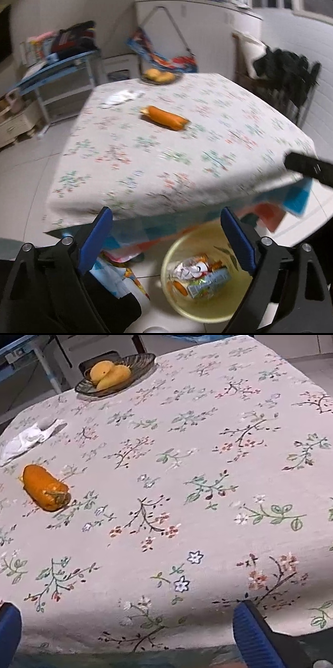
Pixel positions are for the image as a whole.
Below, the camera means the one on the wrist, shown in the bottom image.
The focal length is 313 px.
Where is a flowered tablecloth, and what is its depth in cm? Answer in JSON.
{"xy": [204, 490], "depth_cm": 22.0}
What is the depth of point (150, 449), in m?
0.297
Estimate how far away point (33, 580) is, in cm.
22.2
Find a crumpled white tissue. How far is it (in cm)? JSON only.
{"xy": [26, 439], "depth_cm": 43.2}
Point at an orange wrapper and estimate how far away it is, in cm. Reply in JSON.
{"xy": [45, 487], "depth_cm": 28.7}
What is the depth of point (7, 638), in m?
0.096
